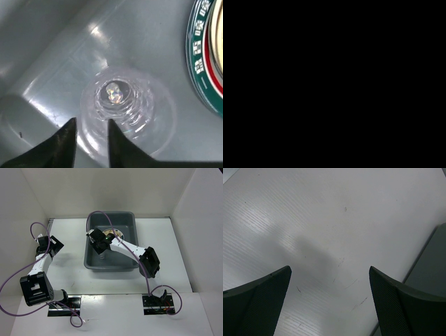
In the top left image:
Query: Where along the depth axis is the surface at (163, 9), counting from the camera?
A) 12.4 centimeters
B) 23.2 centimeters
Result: B
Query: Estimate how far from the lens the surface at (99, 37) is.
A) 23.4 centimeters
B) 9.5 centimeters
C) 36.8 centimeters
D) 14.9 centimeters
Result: A
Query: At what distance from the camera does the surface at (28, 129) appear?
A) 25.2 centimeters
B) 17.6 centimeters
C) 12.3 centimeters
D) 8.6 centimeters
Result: A
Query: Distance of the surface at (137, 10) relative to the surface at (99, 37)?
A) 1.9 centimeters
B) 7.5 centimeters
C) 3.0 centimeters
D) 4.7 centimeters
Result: D
